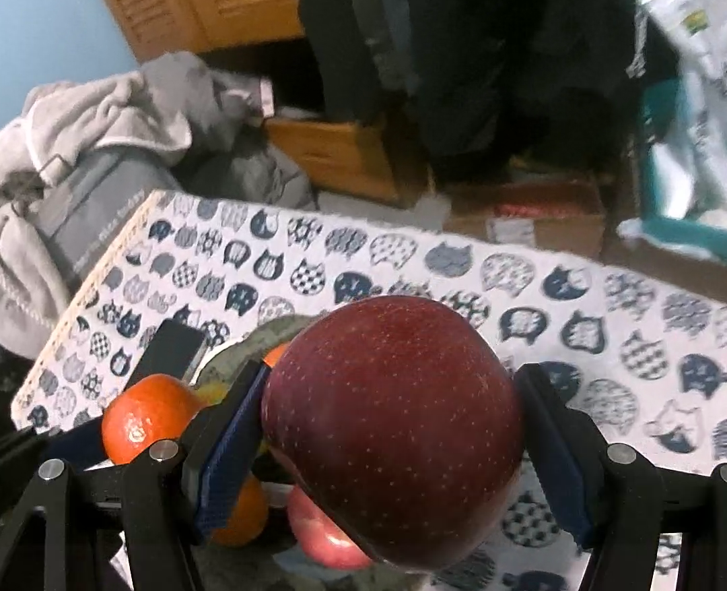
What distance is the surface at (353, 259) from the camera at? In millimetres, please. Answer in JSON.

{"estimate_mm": 375}

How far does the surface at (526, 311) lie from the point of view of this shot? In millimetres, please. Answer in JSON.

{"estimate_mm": 297}

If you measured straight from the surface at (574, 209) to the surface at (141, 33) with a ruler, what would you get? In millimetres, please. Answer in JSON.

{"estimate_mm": 1092}

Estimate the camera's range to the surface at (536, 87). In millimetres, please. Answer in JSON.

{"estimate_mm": 464}

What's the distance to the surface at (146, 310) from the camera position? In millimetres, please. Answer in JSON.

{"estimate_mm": 445}

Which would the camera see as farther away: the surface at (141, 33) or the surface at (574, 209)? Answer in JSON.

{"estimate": "surface at (141, 33)"}

